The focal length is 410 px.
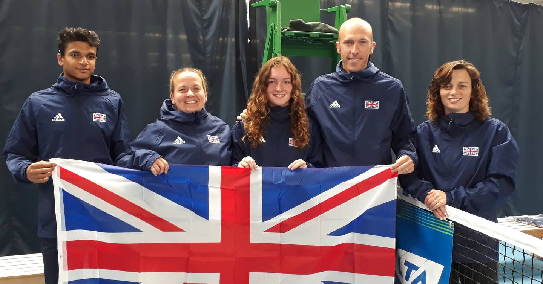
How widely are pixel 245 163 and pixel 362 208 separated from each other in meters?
0.73

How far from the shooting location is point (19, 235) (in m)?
3.84

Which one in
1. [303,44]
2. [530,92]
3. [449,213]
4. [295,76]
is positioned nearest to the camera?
[449,213]

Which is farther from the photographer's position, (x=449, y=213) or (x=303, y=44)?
(x=303, y=44)

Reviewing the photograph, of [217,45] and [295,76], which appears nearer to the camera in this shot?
[295,76]

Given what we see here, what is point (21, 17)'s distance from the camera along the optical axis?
3781 mm

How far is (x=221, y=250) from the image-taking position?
91.0 inches

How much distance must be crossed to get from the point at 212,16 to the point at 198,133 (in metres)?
2.32

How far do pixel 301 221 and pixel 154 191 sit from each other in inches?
34.1

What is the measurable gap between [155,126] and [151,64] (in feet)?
6.50

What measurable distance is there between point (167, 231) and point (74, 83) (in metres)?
1.07

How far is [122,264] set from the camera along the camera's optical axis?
2.25m

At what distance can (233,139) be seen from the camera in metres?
2.55

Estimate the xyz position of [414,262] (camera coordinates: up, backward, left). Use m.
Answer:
(-0.70, -2.36, -0.83)

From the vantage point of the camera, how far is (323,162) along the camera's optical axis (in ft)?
8.61

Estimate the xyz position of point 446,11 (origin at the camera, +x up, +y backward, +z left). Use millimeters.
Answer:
(1714, -5344, -2305)

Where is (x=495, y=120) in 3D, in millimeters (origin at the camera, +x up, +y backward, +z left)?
(125, -2377, -1310)

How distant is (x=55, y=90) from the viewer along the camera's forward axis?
251 cm

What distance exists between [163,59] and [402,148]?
2.75m

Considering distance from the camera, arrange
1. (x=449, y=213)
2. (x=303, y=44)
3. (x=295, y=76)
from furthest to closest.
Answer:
1. (x=303, y=44)
2. (x=295, y=76)
3. (x=449, y=213)

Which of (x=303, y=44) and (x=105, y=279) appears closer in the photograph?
(x=105, y=279)

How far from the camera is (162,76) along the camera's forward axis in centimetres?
425

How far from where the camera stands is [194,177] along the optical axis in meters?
2.34
